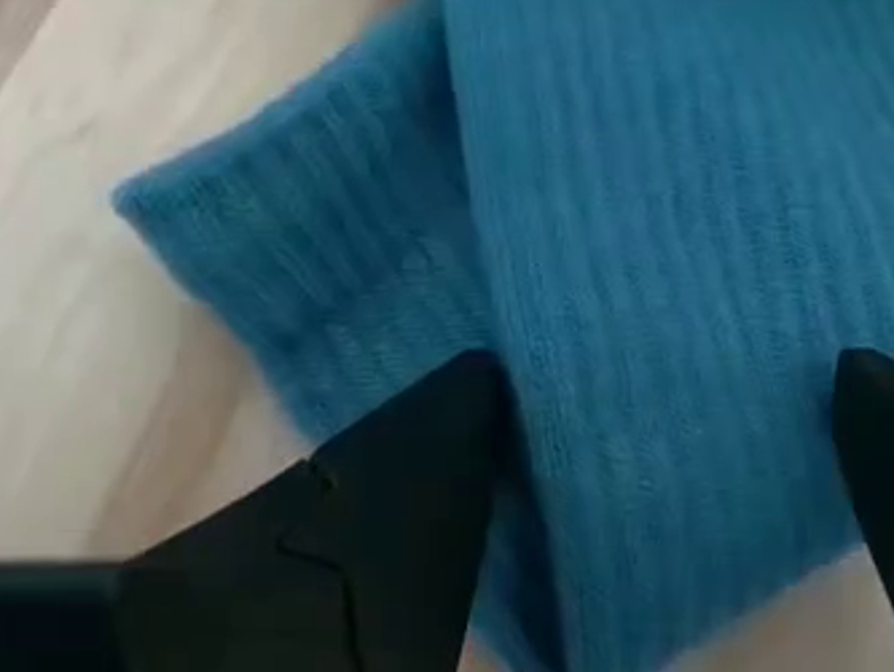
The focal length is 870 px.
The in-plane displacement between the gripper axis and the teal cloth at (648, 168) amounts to 0.1 inches left and 1.0 inches up.
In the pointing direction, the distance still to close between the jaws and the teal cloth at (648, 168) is 0.3 inches.
